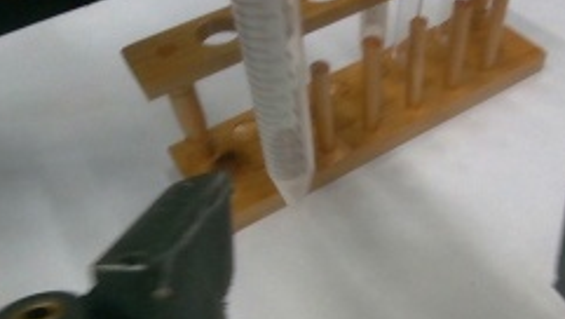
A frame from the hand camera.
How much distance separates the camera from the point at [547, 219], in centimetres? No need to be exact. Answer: 25 centimetres.
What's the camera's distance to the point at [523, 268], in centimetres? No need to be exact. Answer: 23 centimetres.
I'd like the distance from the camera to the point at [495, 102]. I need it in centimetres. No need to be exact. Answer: 31 centimetres.
